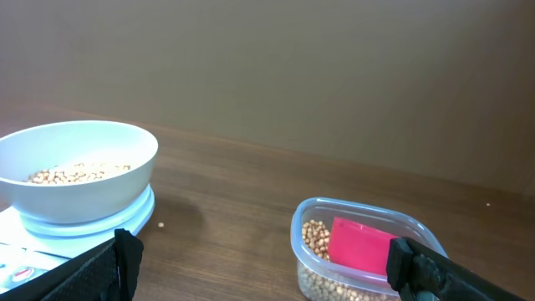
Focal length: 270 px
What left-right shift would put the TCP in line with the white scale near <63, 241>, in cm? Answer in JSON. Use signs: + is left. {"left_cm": 21.3}
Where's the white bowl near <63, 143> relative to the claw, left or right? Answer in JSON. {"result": "left"}
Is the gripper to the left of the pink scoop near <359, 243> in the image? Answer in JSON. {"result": true}
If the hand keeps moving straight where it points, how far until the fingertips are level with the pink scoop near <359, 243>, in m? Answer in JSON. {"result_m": 0.135}
